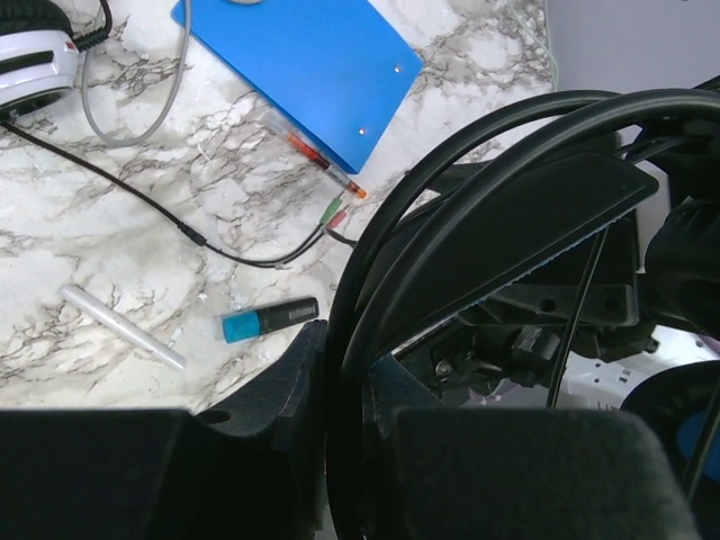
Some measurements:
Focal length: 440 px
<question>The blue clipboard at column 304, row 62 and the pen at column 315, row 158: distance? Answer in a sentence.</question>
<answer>A straight line from the blue clipboard at column 304, row 62 to the pen at column 315, row 158 would be 0.095 metres long.</answer>
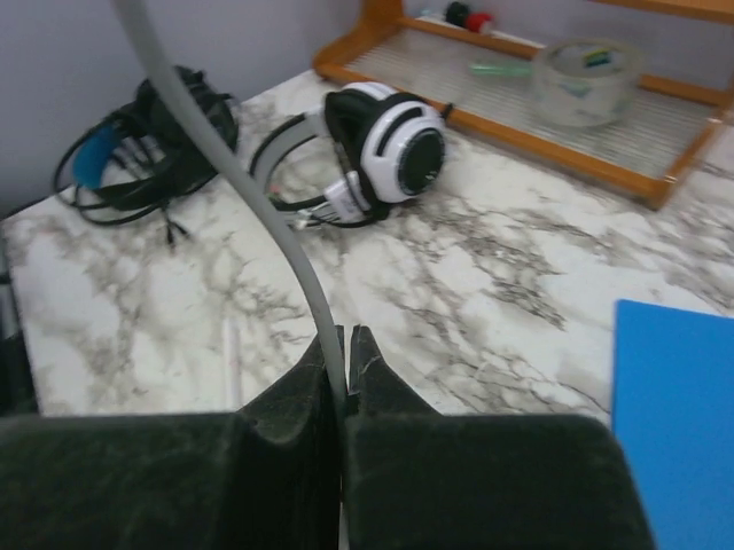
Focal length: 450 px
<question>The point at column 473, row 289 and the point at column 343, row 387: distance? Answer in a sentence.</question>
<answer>A straight line from the point at column 473, row 289 to the point at column 343, row 387 would be 0.314 metres long.</answer>
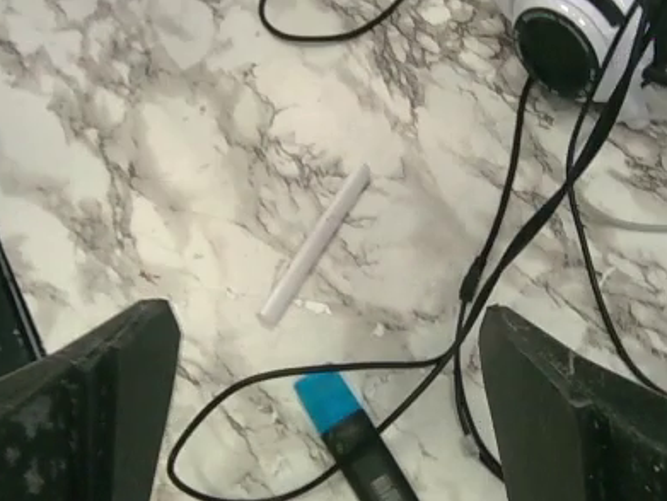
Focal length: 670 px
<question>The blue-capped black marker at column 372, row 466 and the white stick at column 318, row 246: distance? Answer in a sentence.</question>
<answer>A straight line from the blue-capped black marker at column 372, row 466 to the white stick at column 318, row 246 would be 0.138 metres long.</answer>
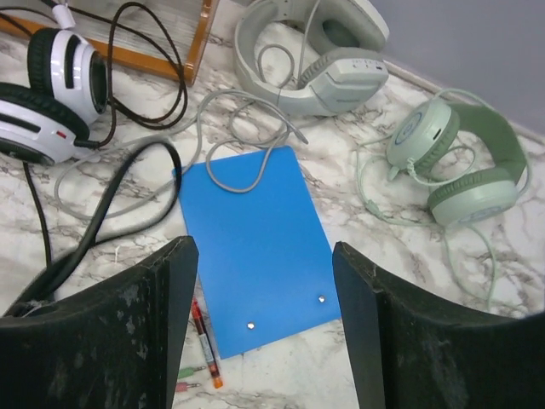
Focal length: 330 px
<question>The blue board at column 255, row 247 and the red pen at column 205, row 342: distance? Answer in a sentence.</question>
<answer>A straight line from the blue board at column 255, row 247 to the red pen at column 205, row 342 would be 0.118 metres long.</answer>
